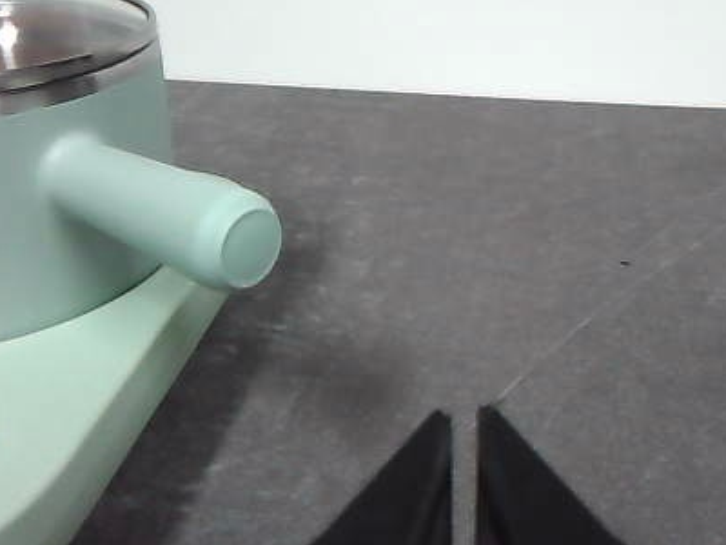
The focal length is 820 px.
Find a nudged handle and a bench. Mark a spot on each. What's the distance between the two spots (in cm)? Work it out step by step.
Nudged handle: pixel (158, 209), depth ≈ 24.3 cm
Bench: pixel (683, 282), depth ≈ 44.4 cm
Offset in the image plane ≈ 21.2 cm
Depth offset = 44.4 − 24.3 = 20.1 cm
Distance = √(offset in the image plane² + depth offset²) = √(21.2² + 20.1²) = 29.2 cm
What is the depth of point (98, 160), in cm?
26.8
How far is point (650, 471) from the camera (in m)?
0.317
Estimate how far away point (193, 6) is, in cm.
70.0
